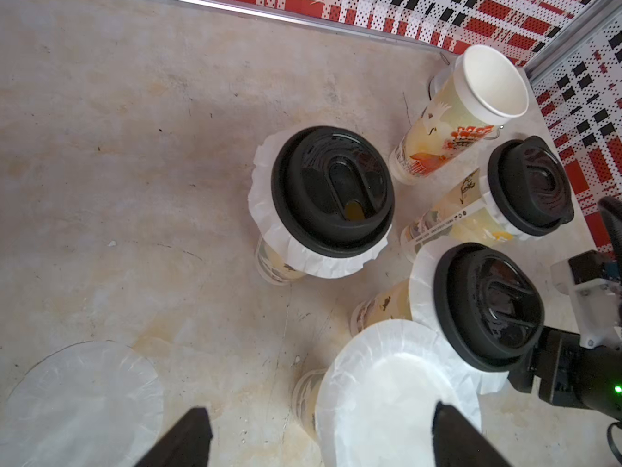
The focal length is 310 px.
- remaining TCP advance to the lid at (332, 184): 13.3cm.
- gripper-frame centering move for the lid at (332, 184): Right by 0.8cm, up by 3.0cm.
